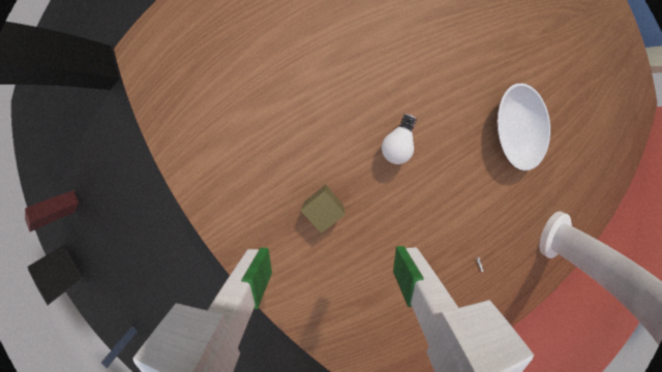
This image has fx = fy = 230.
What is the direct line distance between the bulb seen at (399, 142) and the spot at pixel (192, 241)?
As the crow flies, the bulb seen at (399, 142) to the spot at pixel (192, 241) is 50.9 inches.
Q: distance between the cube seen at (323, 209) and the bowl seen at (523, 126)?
The vector from the cube seen at (323, 209) to the bowl seen at (523, 126) has a length of 12.1 inches.
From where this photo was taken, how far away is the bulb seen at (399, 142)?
The distance between the lens and the bulb seen at (399, 142) is 8.6 inches.
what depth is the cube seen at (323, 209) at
Looking through the camera, the cube seen at (323, 209) is about 9.2 inches away.
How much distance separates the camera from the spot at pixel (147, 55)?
In camera coordinates, the spot at pixel (147, 55) has a depth of 8.7 inches.
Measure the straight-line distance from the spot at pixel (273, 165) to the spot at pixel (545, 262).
The vector from the spot at pixel (273, 165) to the spot at pixel (545, 262) has a length of 21.1 inches.
